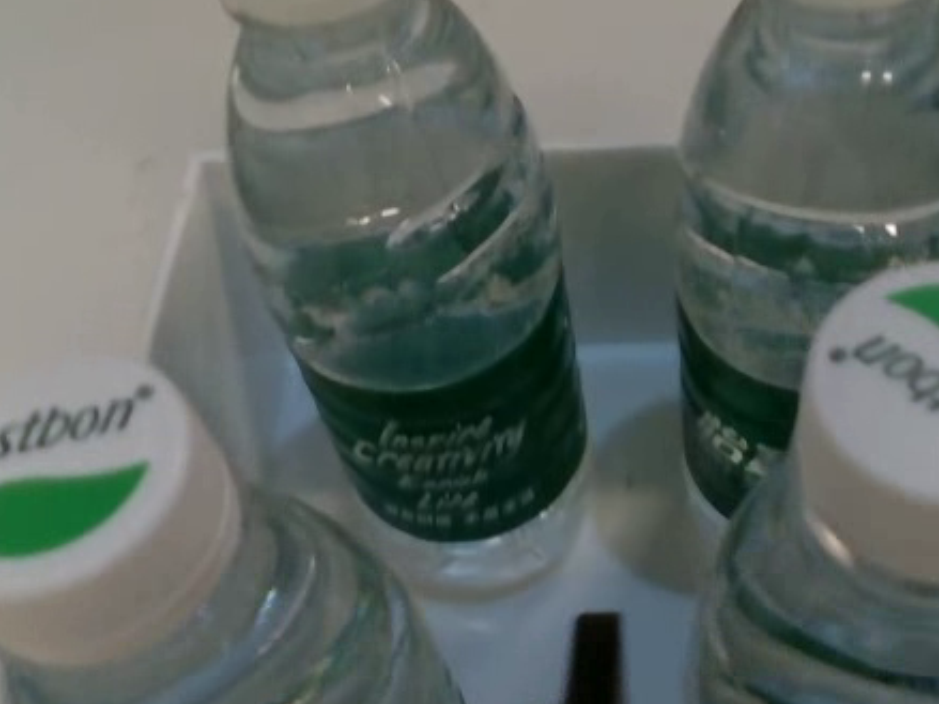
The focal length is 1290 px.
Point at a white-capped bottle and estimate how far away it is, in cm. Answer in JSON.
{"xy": [390, 178], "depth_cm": 22.3}
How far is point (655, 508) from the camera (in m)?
0.35
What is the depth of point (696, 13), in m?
0.46
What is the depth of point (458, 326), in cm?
24.6
